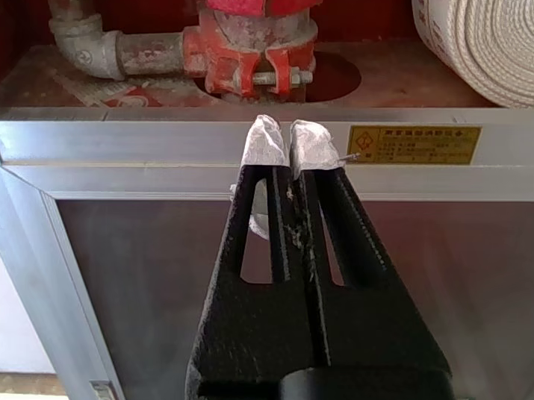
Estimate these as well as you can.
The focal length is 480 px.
depth from camera for the small brass-coloured plate 0.352 m
Quick question, how long is the small brass-coloured plate? 0.093 m
